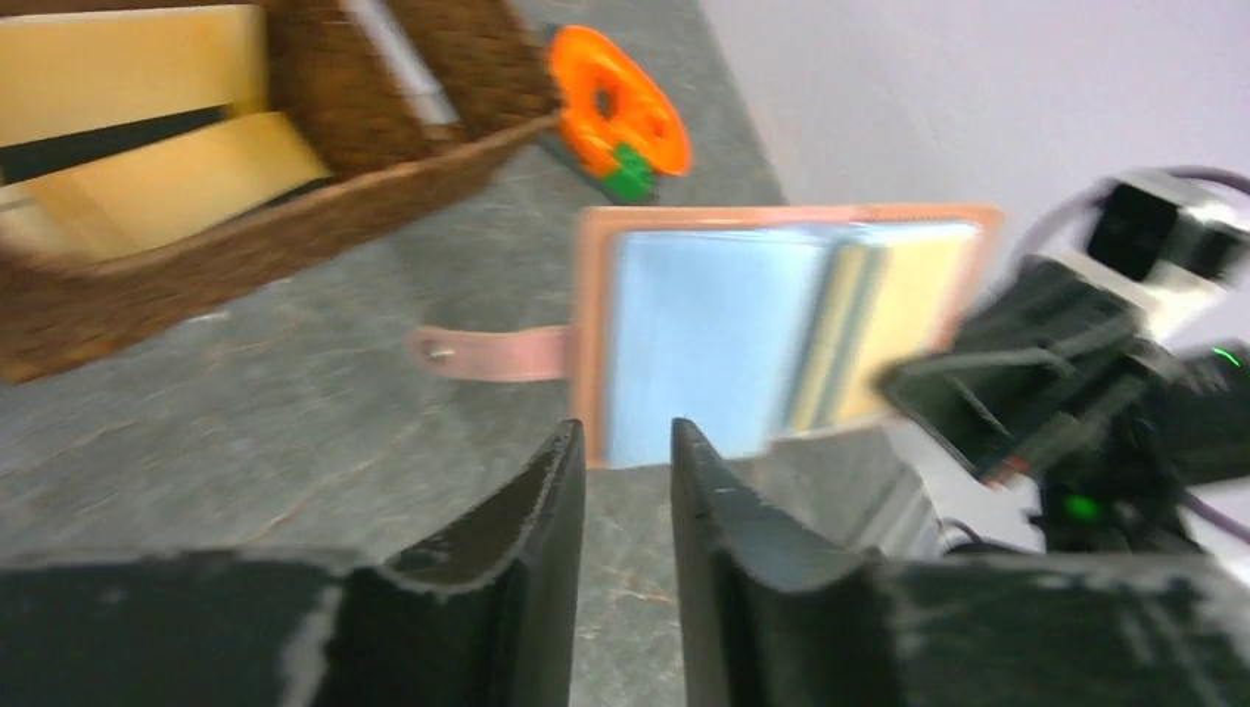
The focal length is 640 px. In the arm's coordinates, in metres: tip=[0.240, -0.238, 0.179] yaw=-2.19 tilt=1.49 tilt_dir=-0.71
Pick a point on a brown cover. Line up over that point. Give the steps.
Brown cover: at (80, 308)
Going straight down, the gripper lands at: (324, 565)
Gap right in the image ≈ -0.103 m
Gap up in the image ≈ 0.042 m
Image right, in the arm's axes = (cos(yaw), sin(yaw)) = (cos(-2.19), sin(-2.19)) = (-0.580, -0.814)
Image up, in the arm's axes = (-sin(yaw), cos(yaw)) = (0.814, -0.580)
Move = gap right × image right + gap up × image up = -0.103 × (-0.580, -0.814) + 0.042 × (0.814, -0.580) = (0.094, 0.059) m
Goal = tip + move = (0.240, -0.238) + (0.094, 0.059) = (0.334, -0.179) m
Length of the move = √(0.094² + 0.059²) = 0.111 m
Lined up already (within 0.02 m)? 0.111 ≥ 0.02, so no
